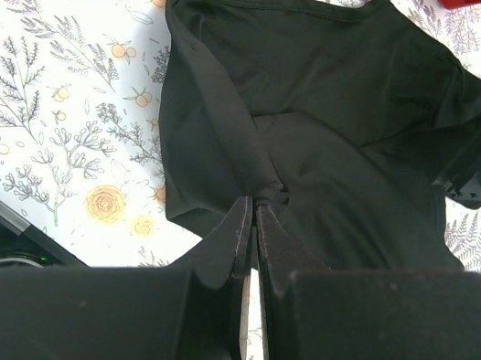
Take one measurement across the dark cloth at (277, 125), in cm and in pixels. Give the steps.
Real size ≈ 29.1 cm
Endpoints: (160, 119), (464, 137)
Size in pixels = sqrt((464 - 160)^2 + (137 - 119)^2) = 305 px
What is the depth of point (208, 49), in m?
0.339
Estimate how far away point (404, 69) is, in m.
0.405
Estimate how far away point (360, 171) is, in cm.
40.3
